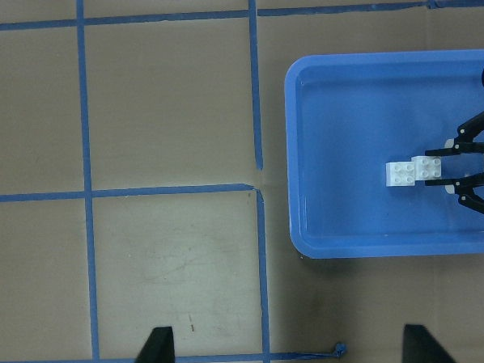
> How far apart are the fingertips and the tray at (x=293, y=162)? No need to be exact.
~14 in
